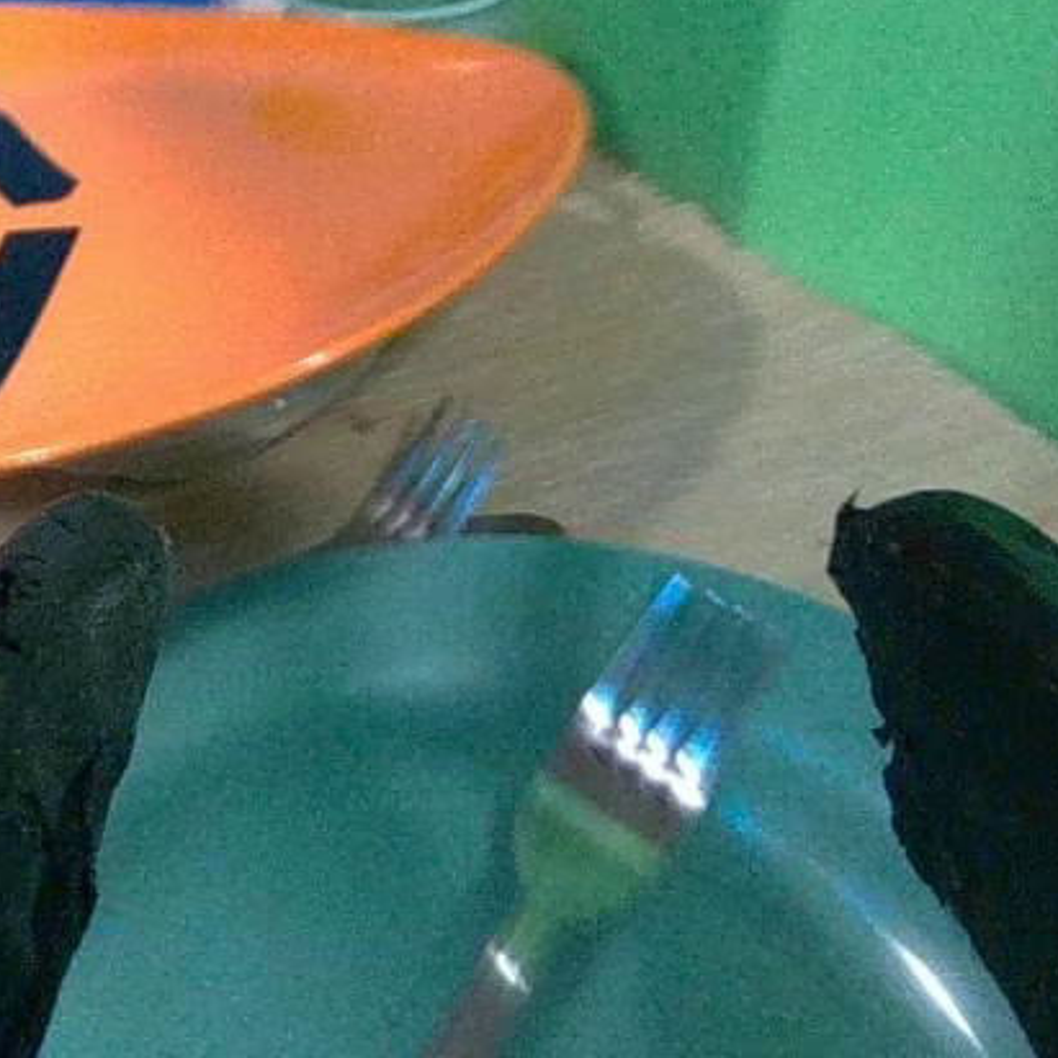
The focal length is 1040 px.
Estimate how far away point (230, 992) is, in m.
0.160
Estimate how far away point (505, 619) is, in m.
0.192
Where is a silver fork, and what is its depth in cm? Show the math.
Position in the image: (624, 786)
Opposite edges: (525, 798), (656, 875)
Apparent span = √((656 − 525)² + (875 − 798)²) = 152 px
Real span ≈ 2.4 cm
Depth = focal length × real span / apparent span = 1040 × 2.4 / 152 = 16.4 cm
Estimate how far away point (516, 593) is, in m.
0.193
